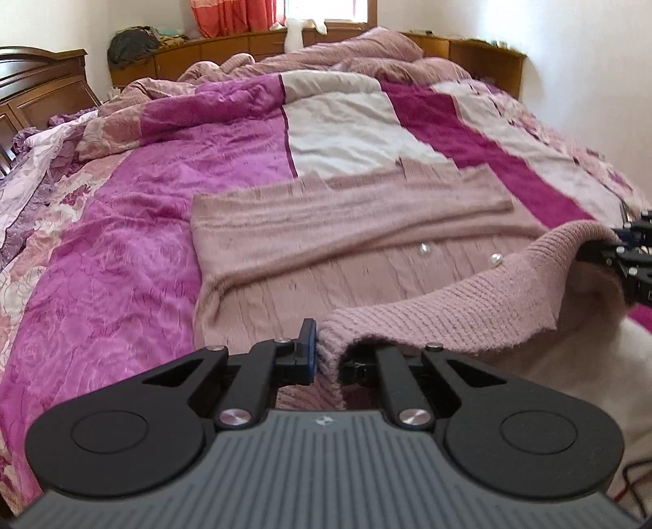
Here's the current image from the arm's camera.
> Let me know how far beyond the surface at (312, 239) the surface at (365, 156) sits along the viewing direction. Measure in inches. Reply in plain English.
Close to 8 in.
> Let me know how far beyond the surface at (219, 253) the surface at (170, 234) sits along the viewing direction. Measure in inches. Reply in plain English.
Close to 2 in.
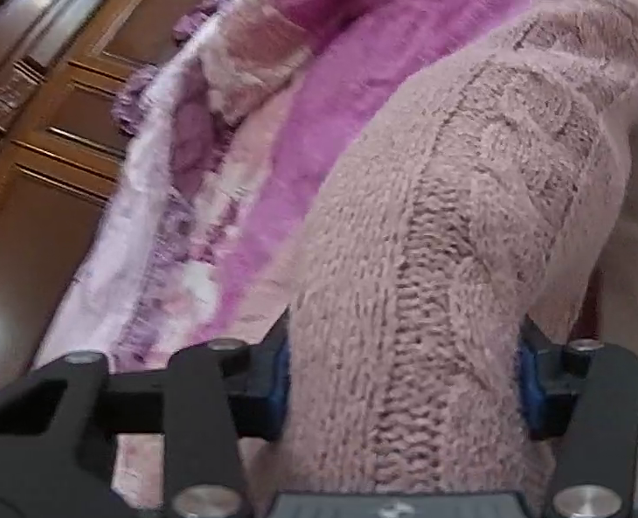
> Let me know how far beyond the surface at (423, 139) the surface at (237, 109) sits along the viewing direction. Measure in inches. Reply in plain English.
Close to 29 in.
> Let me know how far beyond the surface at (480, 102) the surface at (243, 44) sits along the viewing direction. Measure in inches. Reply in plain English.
Close to 26 in.
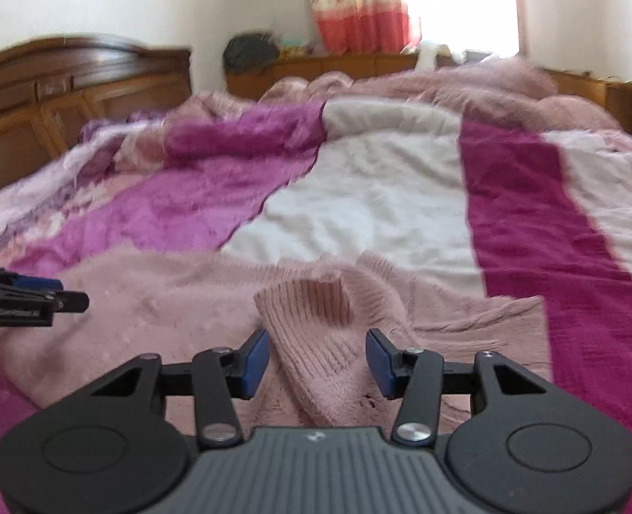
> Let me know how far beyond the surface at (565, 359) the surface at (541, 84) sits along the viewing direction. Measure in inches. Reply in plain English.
Close to 23 in.
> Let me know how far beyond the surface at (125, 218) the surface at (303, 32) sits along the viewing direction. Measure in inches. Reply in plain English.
Close to 71 in.
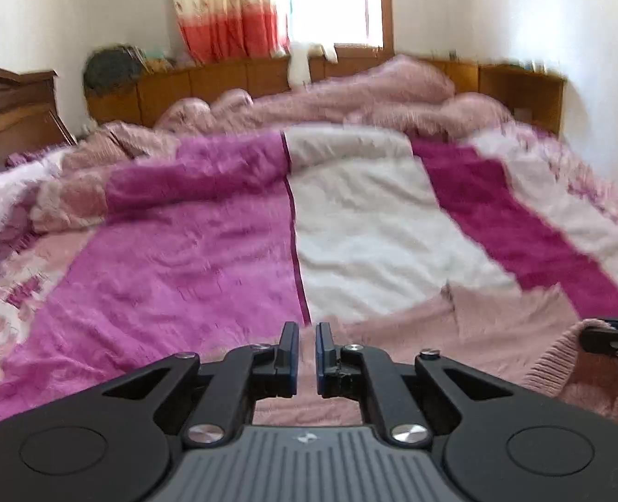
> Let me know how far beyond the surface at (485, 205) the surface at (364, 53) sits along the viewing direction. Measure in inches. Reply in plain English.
Close to 62 in.
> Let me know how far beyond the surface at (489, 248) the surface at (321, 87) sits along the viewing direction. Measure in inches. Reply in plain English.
Close to 23 in.
